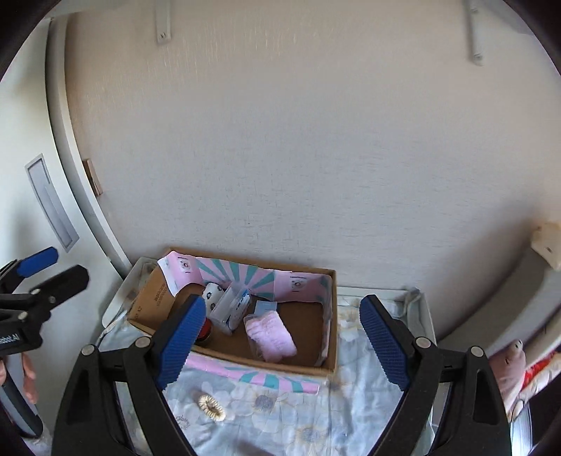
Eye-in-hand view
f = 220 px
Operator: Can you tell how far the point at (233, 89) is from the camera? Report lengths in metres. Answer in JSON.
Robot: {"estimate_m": 0.203}
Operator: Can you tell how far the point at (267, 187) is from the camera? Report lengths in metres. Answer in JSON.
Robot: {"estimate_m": 0.267}
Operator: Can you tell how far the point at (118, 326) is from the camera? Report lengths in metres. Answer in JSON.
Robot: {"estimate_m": 0.333}
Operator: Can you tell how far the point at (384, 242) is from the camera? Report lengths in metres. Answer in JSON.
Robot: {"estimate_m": 0.293}
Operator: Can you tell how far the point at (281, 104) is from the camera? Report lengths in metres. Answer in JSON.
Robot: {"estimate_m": 0.201}
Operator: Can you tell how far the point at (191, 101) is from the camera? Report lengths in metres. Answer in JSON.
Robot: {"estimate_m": 0.216}
